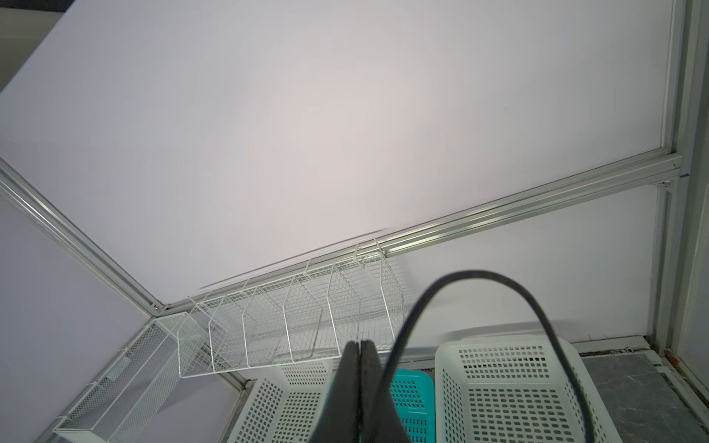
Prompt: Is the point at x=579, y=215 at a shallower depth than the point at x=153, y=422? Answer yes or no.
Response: Yes

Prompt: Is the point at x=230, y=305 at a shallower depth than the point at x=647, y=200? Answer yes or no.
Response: No

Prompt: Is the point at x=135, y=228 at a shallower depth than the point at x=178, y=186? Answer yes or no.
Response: No

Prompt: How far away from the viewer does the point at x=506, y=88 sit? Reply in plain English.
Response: The point at x=506, y=88 sits about 35.2 centimeters away.

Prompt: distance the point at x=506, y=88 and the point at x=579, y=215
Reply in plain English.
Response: Straight line: 25.0 centimeters.

